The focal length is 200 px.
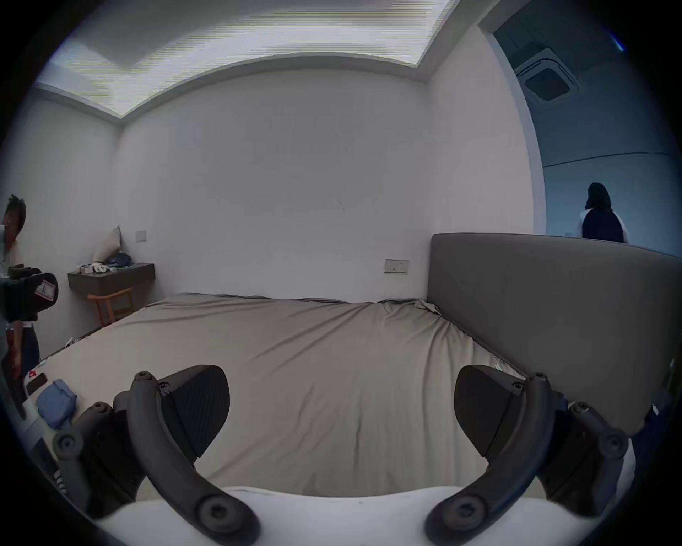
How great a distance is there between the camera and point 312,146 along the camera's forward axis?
120.7 centimetres

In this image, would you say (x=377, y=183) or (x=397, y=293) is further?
(x=397, y=293)

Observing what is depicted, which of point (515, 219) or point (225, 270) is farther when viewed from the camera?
point (225, 270)

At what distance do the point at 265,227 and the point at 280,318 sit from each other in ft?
2.08

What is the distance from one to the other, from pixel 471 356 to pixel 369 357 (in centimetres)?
42.7

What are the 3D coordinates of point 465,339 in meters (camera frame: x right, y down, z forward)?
(0.591, 0.313, 0.813)

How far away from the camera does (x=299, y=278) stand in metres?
1.37

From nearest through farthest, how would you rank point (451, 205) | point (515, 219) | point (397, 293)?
point (515, 219) → point (451, 205) → point (397, 293)

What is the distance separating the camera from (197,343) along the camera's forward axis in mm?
688

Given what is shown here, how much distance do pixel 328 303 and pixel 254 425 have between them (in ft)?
3.24

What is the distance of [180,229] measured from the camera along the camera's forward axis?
49.07 inches

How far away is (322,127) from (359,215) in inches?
27.73

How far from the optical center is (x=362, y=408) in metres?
0.46

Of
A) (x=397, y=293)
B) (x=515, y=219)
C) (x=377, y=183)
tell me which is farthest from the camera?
(x=397, y=293)

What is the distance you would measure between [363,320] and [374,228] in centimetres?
62.6

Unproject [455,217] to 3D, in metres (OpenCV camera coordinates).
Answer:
(0.718, -0.354, 1.110)

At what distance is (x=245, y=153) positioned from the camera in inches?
46.61

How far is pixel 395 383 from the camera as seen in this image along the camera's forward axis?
56.3 centimetres

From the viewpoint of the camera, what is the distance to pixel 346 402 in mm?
486

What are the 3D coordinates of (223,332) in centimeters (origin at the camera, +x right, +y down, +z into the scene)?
(-54.9, 27.8, 82.1)

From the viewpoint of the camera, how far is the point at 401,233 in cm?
134.6

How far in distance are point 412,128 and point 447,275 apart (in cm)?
110.9

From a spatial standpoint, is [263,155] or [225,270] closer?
[263,155]
